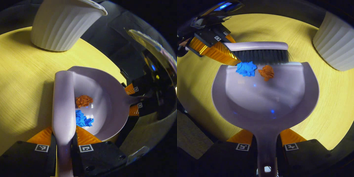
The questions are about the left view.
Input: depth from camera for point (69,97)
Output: 11.4 cm
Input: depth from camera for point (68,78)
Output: 13.2 cm
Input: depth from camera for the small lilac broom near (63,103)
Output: 10.6 cm
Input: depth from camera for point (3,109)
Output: 8.5 cm
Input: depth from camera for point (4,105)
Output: 9.0 cm
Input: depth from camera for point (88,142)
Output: 7.7 cm
